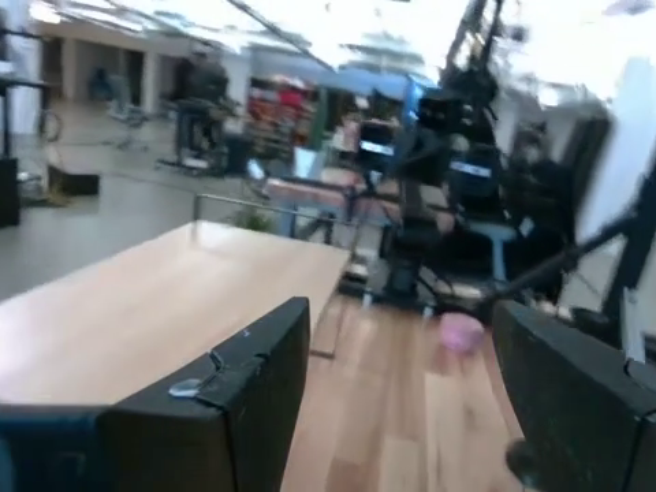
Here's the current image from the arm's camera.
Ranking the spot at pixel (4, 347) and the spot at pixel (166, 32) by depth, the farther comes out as the spot at pixel (166, 32).
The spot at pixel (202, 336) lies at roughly 319 millimeters from the camera.
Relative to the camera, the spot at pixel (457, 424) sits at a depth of 492 millimeters.
